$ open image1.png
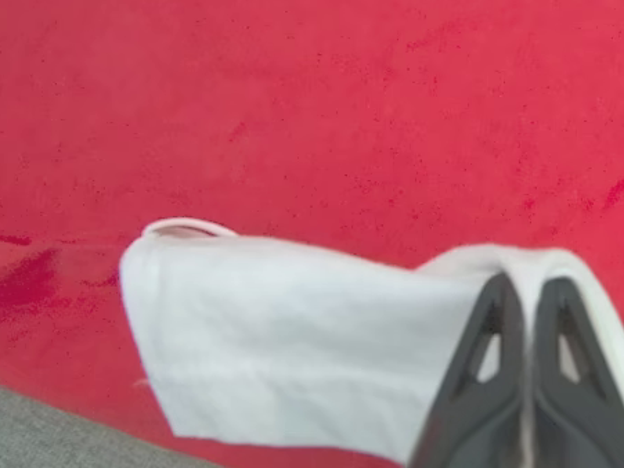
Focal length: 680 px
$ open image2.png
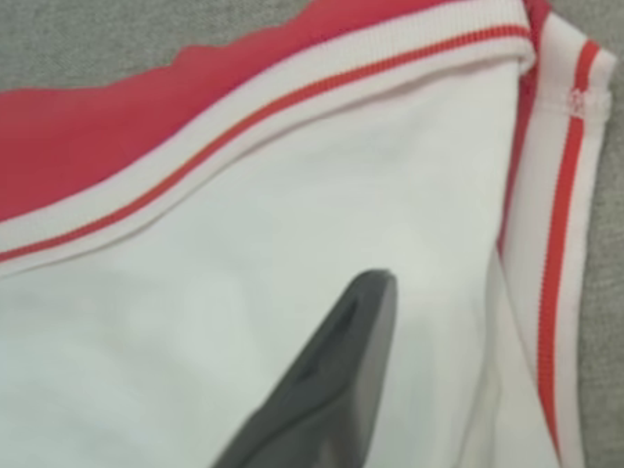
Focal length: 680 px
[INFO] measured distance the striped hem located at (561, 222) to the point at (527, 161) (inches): 0.5
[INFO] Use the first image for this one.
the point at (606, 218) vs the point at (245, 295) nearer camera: point at (245, 295)
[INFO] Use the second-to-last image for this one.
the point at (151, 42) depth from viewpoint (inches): 10.1
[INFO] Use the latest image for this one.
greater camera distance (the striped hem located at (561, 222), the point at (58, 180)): point at (58, 180)
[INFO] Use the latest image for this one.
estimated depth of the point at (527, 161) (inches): 5.1
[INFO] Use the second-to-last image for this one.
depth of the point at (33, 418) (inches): 9.2
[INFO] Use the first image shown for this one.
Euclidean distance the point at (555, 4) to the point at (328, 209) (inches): 4.3
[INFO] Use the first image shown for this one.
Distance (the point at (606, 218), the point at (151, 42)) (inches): 6.4
